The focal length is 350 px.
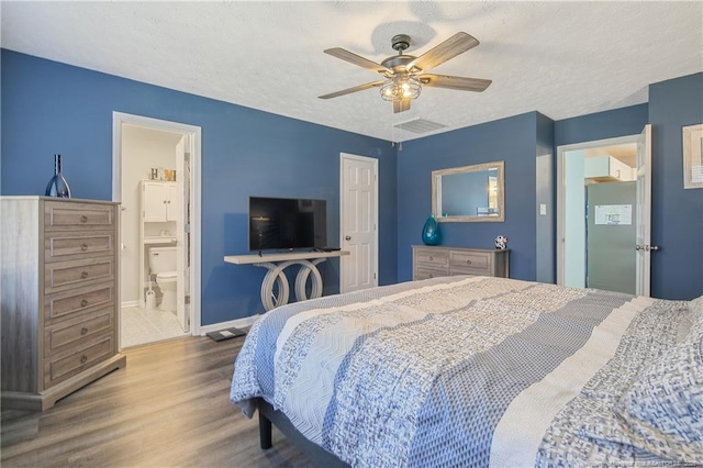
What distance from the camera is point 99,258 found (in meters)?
2.62

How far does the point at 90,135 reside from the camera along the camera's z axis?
2949mm

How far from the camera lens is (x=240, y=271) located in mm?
3883

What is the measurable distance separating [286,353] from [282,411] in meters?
0.24

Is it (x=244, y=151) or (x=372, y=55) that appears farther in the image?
(x=244, y=151)

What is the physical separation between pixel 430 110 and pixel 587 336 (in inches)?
126

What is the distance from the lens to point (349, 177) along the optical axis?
4.99 m

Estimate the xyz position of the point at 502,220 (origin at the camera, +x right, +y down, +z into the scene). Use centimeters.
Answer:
(190, -17, 435)

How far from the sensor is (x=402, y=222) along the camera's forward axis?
5.59 metres

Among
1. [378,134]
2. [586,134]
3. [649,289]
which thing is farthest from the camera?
[378,134]

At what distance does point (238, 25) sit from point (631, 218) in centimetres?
561

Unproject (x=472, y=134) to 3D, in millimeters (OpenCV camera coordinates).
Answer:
(1621, -1328, 4609)

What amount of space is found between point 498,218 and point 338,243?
6.97ft

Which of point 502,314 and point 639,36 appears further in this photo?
point 639,36

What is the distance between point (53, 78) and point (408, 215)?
14.4 feet

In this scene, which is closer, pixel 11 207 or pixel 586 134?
pixel 11 207

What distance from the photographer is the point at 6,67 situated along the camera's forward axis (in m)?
2.60

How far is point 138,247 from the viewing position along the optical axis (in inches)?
193

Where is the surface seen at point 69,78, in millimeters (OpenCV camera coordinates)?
(-2329, -1285, 2854)

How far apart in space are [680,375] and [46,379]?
10.2 ft

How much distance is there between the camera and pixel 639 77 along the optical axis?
308 centimetres

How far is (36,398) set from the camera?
2135 mm

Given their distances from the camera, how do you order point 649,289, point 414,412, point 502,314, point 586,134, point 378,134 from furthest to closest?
point 378,134
point 586,134
point 649,289
point 502,314
point 414,412
